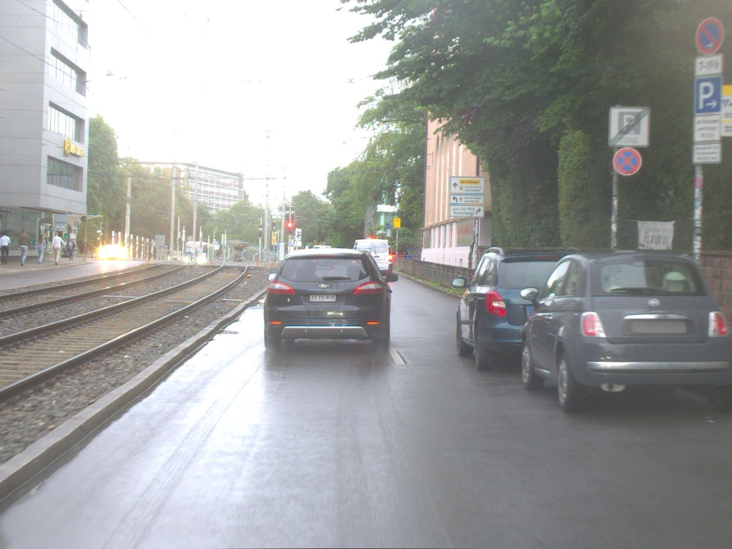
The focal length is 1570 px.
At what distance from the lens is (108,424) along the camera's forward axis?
12.9 metres

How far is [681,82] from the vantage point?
3116cm

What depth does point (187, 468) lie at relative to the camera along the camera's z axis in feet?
34.8

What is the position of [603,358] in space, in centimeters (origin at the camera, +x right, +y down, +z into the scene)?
(213, 75, 1409)

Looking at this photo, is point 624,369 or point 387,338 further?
point 387,338

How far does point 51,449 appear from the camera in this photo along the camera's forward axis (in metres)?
10.8

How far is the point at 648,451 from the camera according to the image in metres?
11.6

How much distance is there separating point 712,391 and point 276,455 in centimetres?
502

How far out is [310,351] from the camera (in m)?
21.8

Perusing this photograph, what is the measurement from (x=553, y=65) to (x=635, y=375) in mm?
19892

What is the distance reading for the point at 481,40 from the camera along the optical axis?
33620 millimetres

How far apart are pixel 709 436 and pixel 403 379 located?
5441mm

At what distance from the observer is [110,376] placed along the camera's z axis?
17037 mm

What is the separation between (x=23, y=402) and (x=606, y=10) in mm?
12240

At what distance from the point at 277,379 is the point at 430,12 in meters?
19.8

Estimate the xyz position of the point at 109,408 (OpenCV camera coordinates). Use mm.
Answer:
(-2209, 1144, 13436)

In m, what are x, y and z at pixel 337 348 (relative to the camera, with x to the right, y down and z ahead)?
(-0.40, 1.02, 21.72)

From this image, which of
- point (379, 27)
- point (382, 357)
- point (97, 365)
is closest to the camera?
point (97, 365)

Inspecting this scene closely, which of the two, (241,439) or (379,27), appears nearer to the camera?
(241,439)

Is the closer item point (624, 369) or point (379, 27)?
point (624, 369)

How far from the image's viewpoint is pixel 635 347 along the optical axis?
14075 millimetres

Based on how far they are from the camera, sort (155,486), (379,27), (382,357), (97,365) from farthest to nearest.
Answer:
(379,27)
(382,357)
(97,365)
(155,486)

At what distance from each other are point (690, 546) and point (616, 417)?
598 cm
